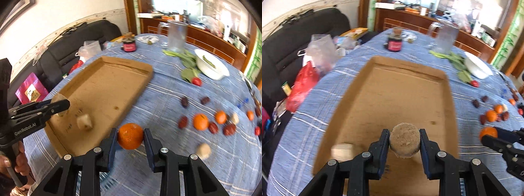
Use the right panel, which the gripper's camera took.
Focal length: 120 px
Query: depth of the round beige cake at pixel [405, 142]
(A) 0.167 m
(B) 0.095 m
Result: (B) 0.095 m
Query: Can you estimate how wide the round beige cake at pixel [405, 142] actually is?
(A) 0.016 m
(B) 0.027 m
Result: (B) 0.027 m
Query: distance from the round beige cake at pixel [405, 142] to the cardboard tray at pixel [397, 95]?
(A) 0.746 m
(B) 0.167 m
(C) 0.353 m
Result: (B) 0.167 m
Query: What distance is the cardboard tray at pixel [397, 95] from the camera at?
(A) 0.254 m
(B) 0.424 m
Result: (A) 0.254 m
